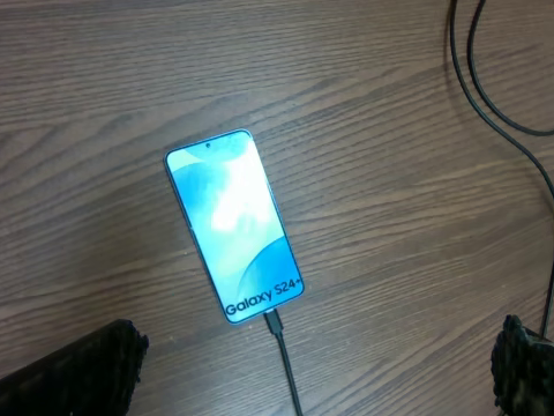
For the fingertips to be even with the phone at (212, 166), the arm must advance 23 centimetres.
In the photo, the phone is found to the left of the gripper.
